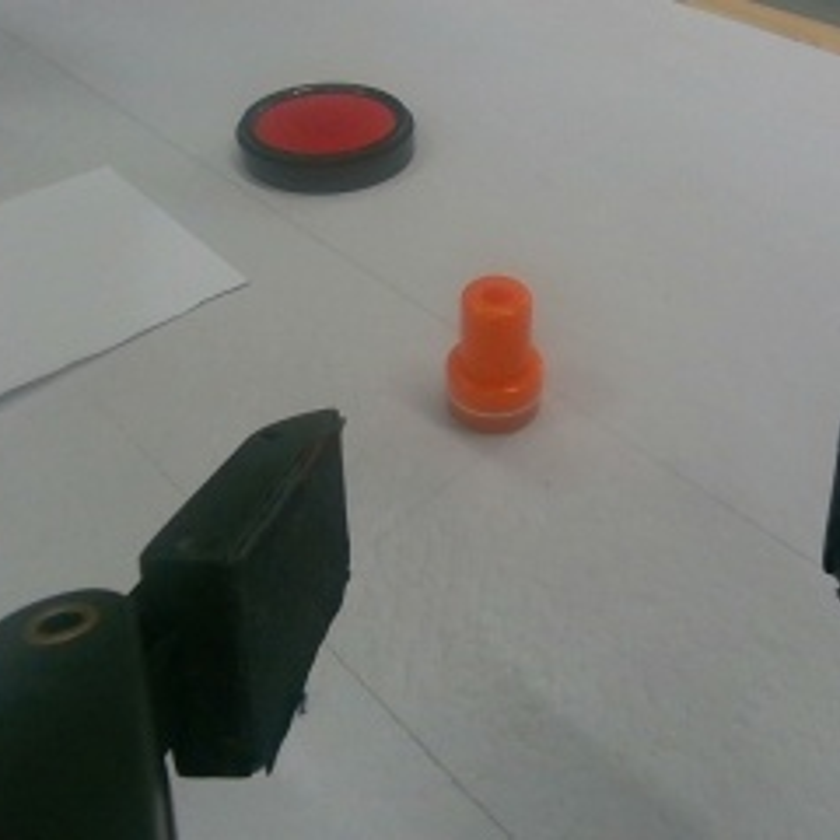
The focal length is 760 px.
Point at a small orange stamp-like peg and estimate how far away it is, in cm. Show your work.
Location: (491, 358)
Endpoints: (495, 278), (495, 432)
Size in pixels = 432 - 278 = 154 px
Physical size ≈ 4.0 cm
Depth = focal length · physical size / size in pixels = 760 · 4.0 / 154 = 19.7 cm
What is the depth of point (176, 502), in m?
0.19
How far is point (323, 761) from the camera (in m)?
0.15
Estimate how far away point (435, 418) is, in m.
0.21
